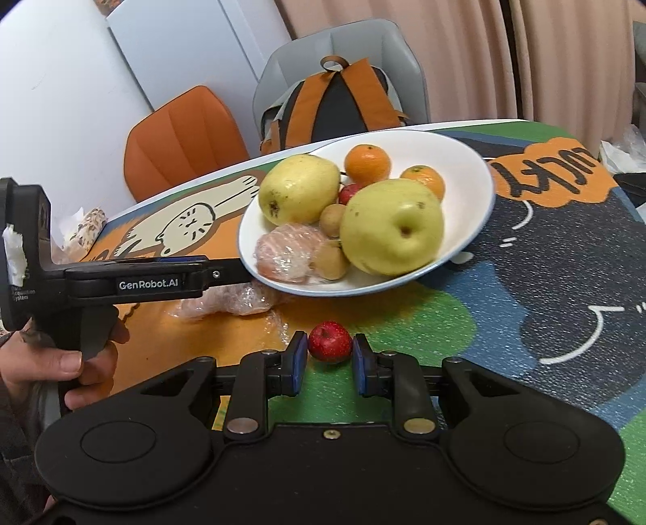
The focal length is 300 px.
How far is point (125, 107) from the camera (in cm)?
86.8
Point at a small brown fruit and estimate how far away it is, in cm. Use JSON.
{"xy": [333, 214], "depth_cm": 23.6}
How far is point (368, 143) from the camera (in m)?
0.292
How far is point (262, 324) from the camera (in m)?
0.220
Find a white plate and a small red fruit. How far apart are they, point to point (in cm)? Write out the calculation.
White plate: at (467, 204), depth ~ 20.0 cm
Small red fruit: at (328, 341), depth ~ 13.9 cm
Offset in the image plane ~ 12.8 cm
Depth offset = 20.0 - 13.9 = 6.1 cm
Distance = sqrt(offset in the image plane**2 + depth offset**2) = sqrt(12.8**2 + 6.1**2) = 14.2 cm
